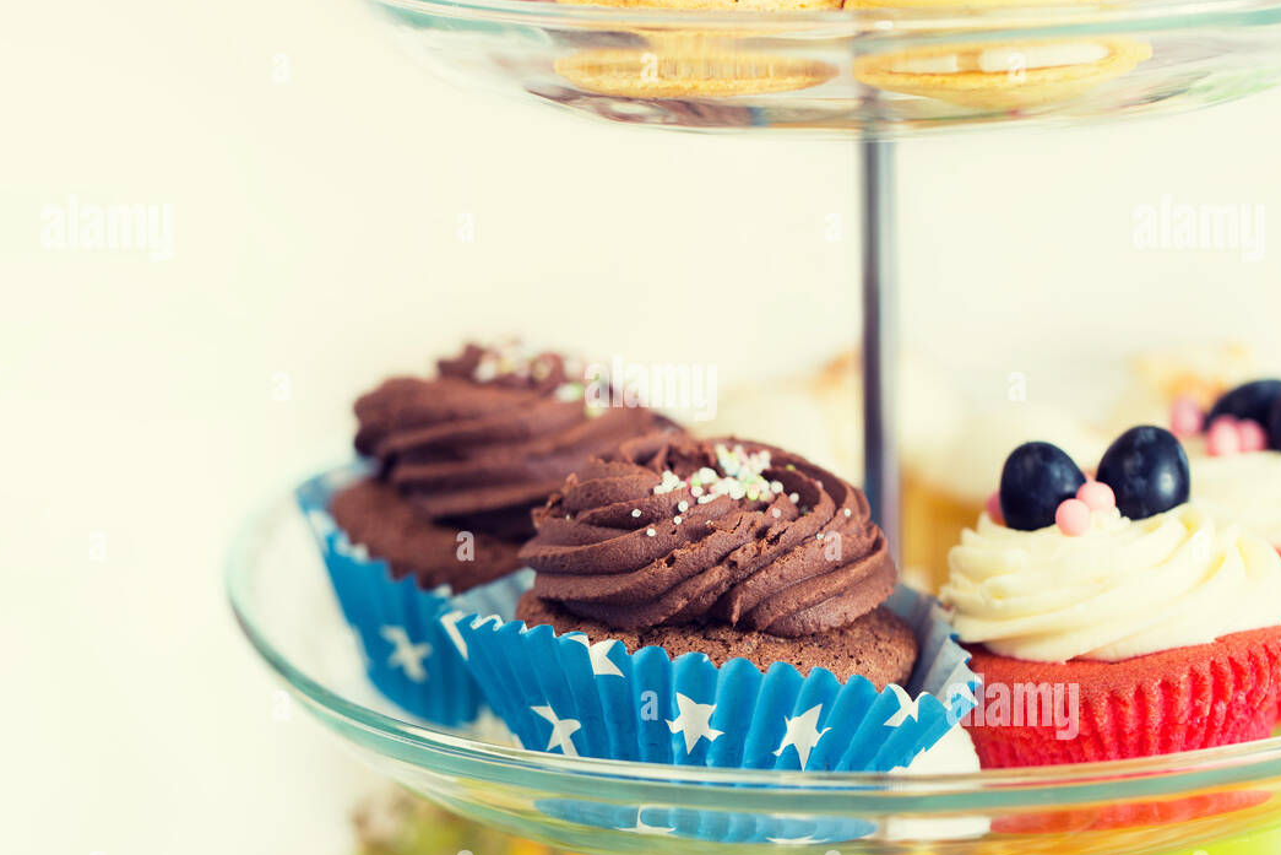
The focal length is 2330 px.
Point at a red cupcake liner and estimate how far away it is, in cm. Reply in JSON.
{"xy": [1135, 699], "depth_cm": 36.0}
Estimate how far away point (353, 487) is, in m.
0.450
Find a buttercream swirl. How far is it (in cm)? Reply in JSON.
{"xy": [710, 541], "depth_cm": 35.4}
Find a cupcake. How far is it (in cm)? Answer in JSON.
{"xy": [715, 620], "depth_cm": 35.6}
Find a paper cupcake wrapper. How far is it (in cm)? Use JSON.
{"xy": [709, 696], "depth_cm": 35.1}
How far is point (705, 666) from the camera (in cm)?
34.7
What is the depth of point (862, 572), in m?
0.360
